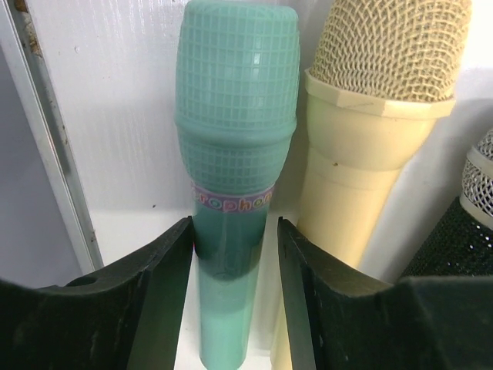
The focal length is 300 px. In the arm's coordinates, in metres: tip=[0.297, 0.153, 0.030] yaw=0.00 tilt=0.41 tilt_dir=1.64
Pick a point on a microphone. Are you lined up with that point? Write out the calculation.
Microphone: pixel (382, 73)
Where the gripper would land: (235, 226)
Error right in the picture ≈ 0.046 m
Error up in the picture ≈ 0.074 m
Picture right, in the arm's axes = (cos(yaw), sin(yaw)) = (cos(0.00), sin(0.00)) = (1.000, 0.000)
Picture up, in the arm's axes = (-sin(yaw), cos(yaw)) = (0.000, 1.000)
Move = error right × picture right + error up × picture up = 0.046 × (1.000, 0.000) + 0.074 × (0.000, 1.000) = (0.046, 0.074) m
Target = tip + move = (0.297, 0.153) + (0.046, 0.074) = (0.343, 0.227) m
Length of the move = √(0.046² + 0.074²) = 0.087 m
Lined up (within 0.02 m)? 0.087 ≥ 0.02, so no
